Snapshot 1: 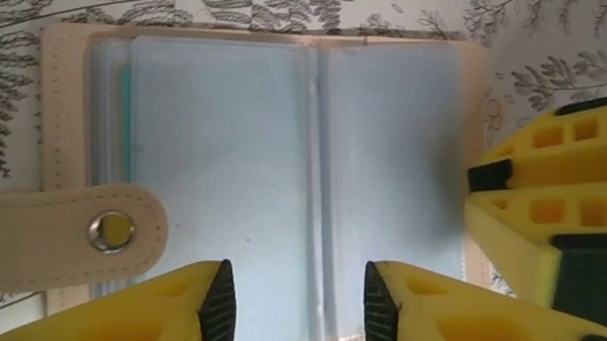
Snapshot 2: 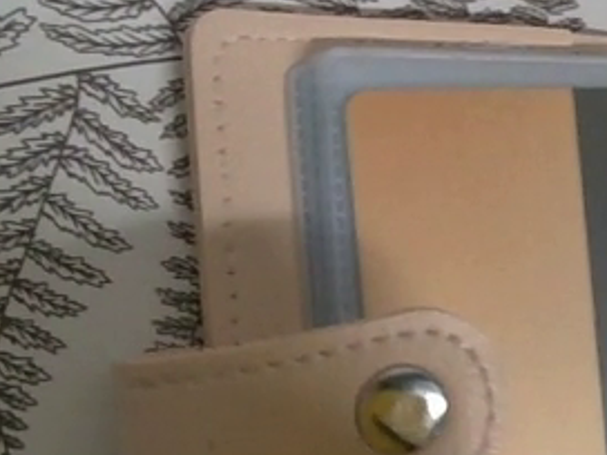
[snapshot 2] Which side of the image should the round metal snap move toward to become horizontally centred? left
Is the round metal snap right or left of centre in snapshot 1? left
